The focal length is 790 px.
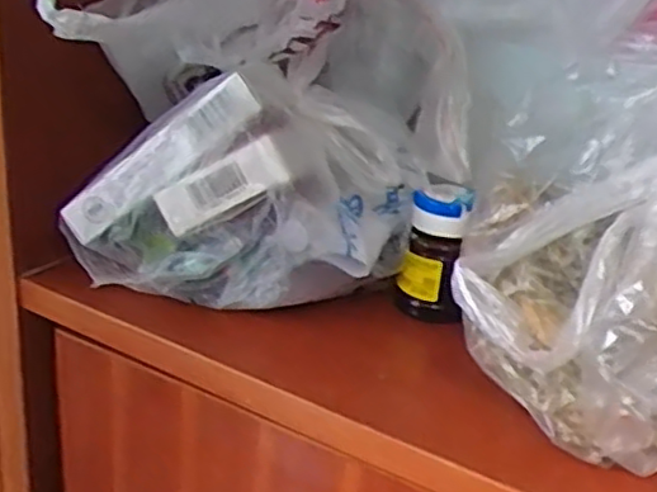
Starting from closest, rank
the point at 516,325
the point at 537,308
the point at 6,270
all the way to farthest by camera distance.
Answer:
1. the point at 516,325
2. the point at 537,308
3. the point at 6,270

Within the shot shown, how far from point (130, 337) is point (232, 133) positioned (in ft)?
0.40

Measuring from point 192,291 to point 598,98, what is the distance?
0.23m

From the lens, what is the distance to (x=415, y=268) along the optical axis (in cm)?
44.1

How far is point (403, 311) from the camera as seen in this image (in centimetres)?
45.7

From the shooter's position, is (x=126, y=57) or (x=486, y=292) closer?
(x=486, y=292)

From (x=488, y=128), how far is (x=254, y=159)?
0.420 ft

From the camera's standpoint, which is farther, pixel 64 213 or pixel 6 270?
pixel 6 270

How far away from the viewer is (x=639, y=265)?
12.53 inches

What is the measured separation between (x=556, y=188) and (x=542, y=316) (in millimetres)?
60

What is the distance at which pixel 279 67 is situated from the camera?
463 mm

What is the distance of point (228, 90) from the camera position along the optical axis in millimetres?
404

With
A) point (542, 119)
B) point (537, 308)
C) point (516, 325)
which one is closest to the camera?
point (516, 325)

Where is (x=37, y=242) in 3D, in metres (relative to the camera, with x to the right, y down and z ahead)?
(-0.167, -0.002, 0.459)

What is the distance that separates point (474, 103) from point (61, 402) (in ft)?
1.03

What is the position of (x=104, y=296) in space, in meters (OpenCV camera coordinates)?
(-0.123, 0.028, 0.440)

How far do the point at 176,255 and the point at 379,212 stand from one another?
0.369 feet

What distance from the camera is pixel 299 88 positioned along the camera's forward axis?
45.0 centimetres

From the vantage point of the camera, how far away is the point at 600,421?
334mm

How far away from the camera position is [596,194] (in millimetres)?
348

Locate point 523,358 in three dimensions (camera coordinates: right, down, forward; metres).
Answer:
(0.078, 0.045, 0.317)

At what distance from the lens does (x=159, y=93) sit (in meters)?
0.46
